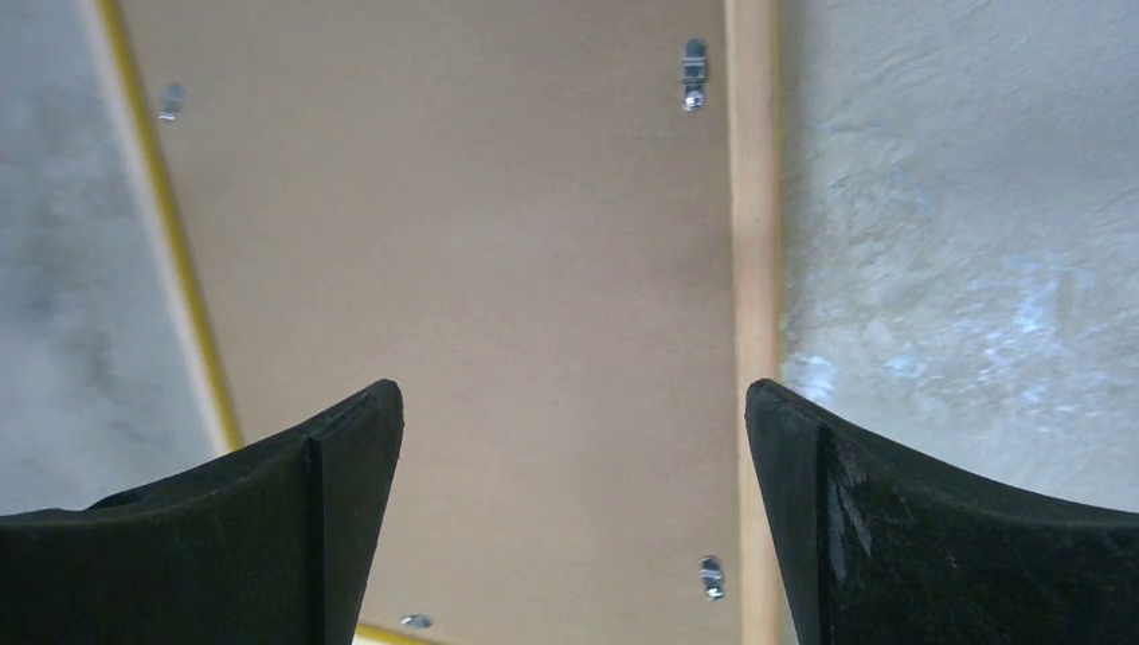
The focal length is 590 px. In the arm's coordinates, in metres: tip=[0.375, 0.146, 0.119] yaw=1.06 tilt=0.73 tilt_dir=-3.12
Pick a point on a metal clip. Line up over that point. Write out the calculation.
Metal clip: at (693, 66)
Spot straight below the gripper: (682, 304)
Error right in the image ≈ 0.002 m
Error up in the image ≈ 0.091 m
Image right, in the arm's axes = (cos(yaw), sin(yaw)) = (cos(1.06), sin(1.06)) = (0.489, 0.872)
Image up, in the arm's axes = (-sin(yaw), cos(yaw)) = (-0.872, 0.489)
Move = error right × image right + error up × image up = 0.002 × (0.489, 0.872) + 0.091 × (-0.872, 0.489) = (-0.078, 0.046) m
Goal = tip + move = (0.375, 0.146) + (-0.078, 0.046) = (0.297, 0.192) m
Length of the move = √((-0.078)² + 0.046²) = 0.091 m
Lined up to begin with (within 0.02 m)? 0.091 ≥ 0.02, so no
